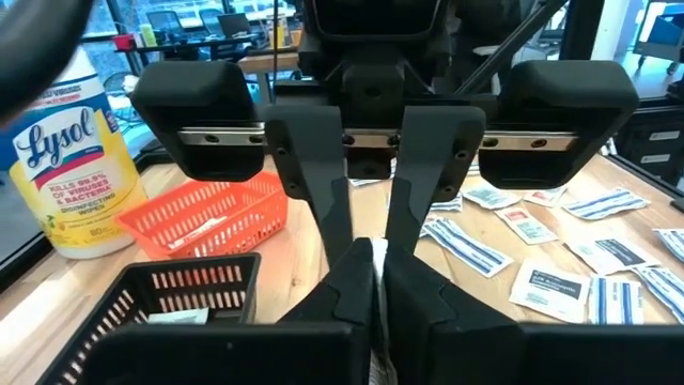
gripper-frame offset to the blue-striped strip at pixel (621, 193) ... right: 0.315 m, down: 0.079 m, forward: 0.285 m
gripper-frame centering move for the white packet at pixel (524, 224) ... right: 0.184 m, down: 0.101 m
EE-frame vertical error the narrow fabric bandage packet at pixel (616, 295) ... down: 0.115 m
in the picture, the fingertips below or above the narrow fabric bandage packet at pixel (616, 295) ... above
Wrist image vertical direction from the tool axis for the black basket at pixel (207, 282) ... down
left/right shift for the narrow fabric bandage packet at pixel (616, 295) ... right: 0.209 m
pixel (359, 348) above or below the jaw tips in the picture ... below
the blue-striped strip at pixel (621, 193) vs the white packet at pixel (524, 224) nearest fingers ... the white packet
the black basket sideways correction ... left: 0.124 m
